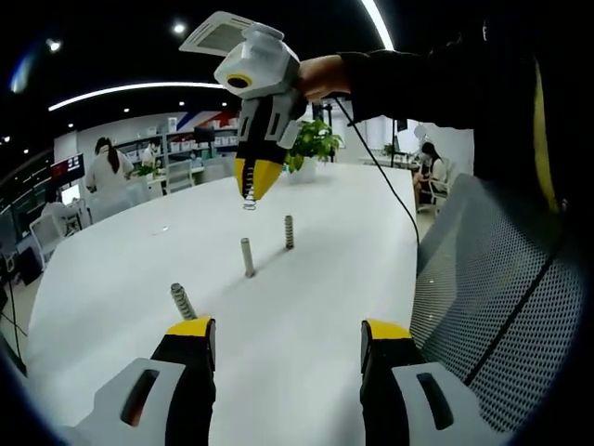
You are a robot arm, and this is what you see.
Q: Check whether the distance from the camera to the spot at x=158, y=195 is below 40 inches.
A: No.
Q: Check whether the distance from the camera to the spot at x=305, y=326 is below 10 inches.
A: Yes.
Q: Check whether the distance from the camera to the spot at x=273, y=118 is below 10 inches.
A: Yes.
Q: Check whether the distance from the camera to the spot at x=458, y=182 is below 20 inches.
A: Yes.
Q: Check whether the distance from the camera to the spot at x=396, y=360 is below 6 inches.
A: Yes.
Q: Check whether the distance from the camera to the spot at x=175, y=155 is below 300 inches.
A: Yes.
